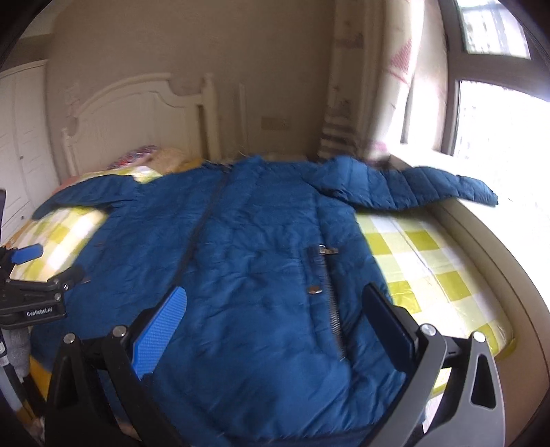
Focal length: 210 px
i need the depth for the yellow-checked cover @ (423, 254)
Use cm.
Somewhere near 31.4 cm.
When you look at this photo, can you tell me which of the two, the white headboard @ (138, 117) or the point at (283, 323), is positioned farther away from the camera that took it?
The white headboard @ (138, 117) is further away.
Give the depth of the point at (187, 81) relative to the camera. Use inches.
Its depth is about 40.7 in.
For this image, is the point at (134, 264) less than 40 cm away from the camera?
yes
